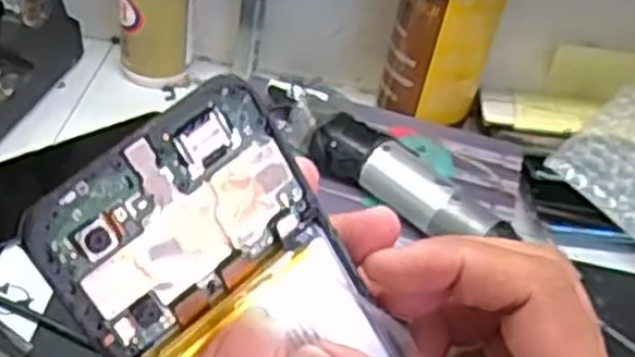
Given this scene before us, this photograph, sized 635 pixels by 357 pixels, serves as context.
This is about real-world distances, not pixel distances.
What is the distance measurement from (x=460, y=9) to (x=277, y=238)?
0.339 metres

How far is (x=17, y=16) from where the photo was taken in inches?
21.33

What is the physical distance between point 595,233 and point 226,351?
1.285 feet

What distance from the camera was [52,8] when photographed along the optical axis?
1.878 feet

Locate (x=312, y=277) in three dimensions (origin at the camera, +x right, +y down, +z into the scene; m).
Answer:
(-0.002, 0.028, 0.244)

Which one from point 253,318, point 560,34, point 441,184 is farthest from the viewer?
point 560,34

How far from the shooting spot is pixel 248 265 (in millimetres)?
233

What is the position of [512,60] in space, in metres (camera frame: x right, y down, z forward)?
(0.134, -0.081, 0.616)

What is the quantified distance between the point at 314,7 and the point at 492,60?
13.0 centimetres

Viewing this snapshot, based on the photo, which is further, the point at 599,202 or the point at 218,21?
the point at 218,21

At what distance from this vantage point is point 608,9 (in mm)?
594

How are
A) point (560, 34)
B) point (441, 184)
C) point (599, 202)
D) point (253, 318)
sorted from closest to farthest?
point (253, 318), point (441, 184), point (599, 202), point (560, 34)

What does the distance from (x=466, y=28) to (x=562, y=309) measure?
336 millimetres

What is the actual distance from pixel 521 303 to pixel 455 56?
34.1 cm

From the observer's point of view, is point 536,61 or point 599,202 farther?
point 536,61

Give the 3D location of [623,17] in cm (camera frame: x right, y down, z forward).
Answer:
(20.1, -10.6, 59.7)

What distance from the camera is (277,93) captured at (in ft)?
1.846

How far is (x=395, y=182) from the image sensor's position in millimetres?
489

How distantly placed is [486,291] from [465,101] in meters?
0.364

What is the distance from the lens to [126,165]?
21.2 centimetres

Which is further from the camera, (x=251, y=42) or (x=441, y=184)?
(x=251, y=42)

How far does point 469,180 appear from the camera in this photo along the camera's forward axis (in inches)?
21.37

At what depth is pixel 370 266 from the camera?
0.823ft
